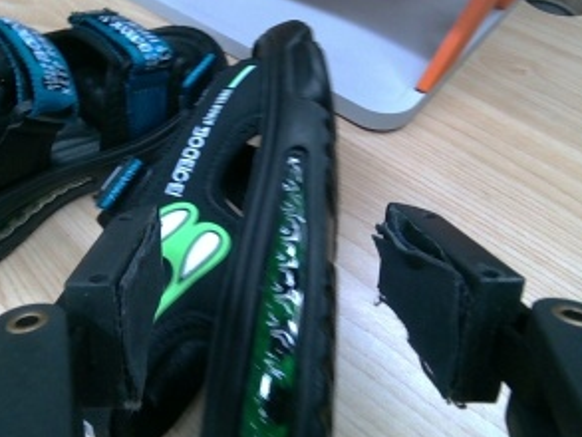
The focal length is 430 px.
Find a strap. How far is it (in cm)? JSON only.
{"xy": [138, 44], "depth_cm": 18.4}
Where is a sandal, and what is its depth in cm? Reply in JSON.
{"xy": [22, 108], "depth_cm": 15.0}
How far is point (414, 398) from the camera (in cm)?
16.4
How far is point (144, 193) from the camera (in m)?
0.137
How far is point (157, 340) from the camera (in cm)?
11.9
